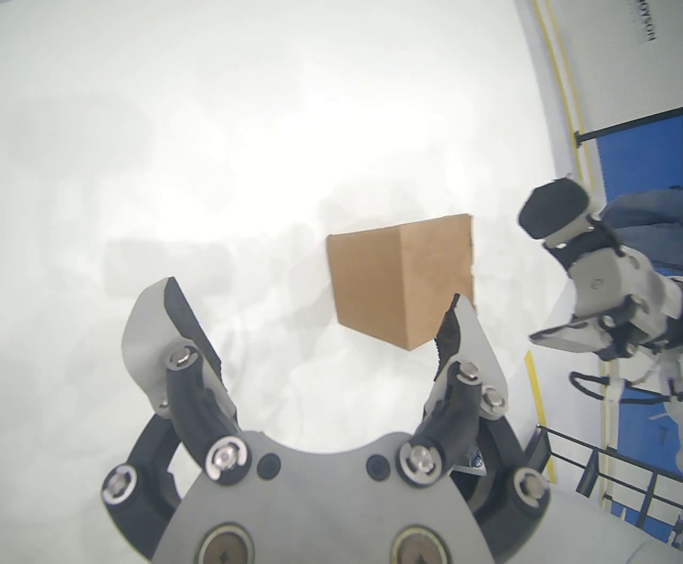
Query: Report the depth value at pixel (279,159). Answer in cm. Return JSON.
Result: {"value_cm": 18.9}
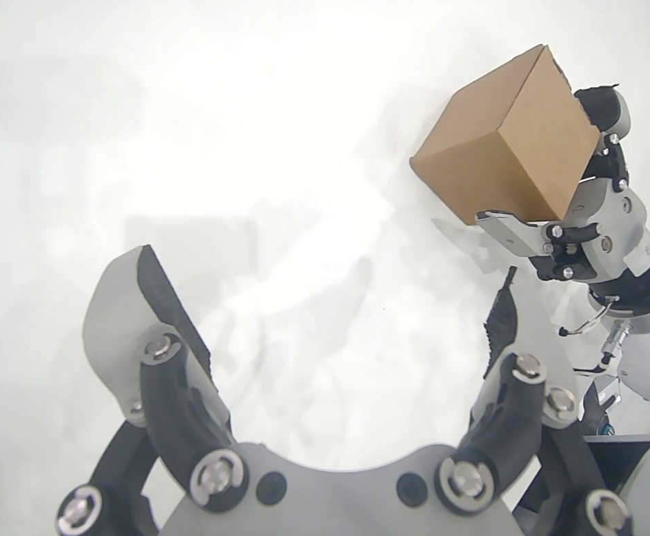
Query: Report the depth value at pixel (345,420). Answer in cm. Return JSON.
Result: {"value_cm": 24.0}
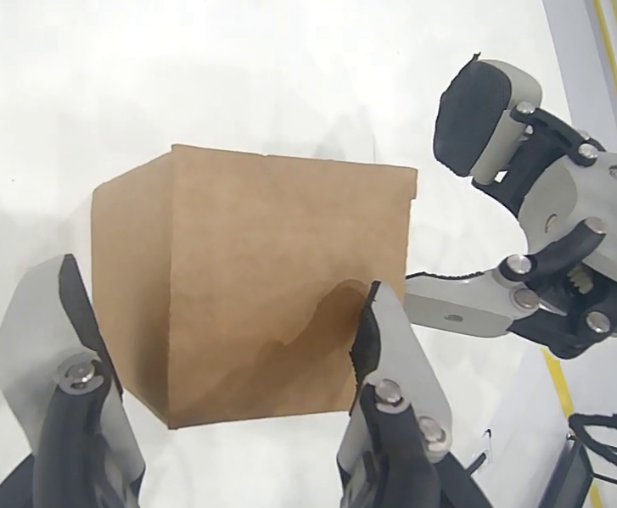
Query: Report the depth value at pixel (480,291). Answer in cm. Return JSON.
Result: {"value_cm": 15.5}
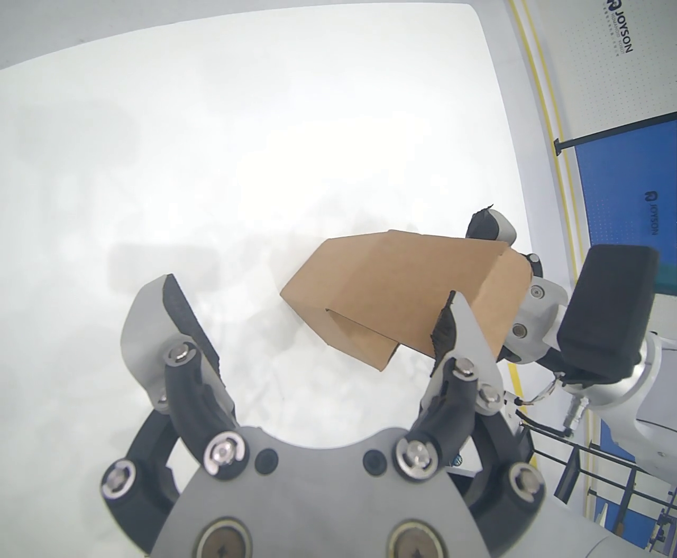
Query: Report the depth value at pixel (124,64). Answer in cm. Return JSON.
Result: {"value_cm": 15.6}
